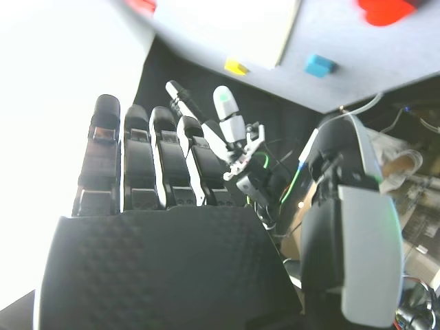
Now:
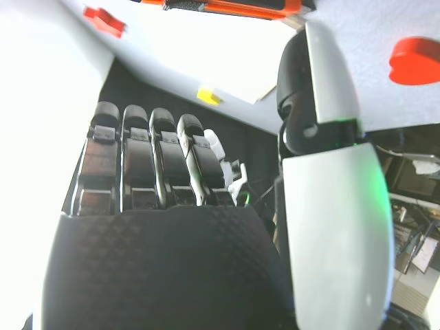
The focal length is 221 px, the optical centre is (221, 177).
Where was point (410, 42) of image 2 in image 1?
out of view
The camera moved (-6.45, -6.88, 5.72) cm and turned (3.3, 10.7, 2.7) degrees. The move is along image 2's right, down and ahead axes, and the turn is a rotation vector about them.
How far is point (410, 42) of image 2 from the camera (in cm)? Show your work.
Match in image 1: out of view, so can't triangulate
Depth ≈ 17.3 cm
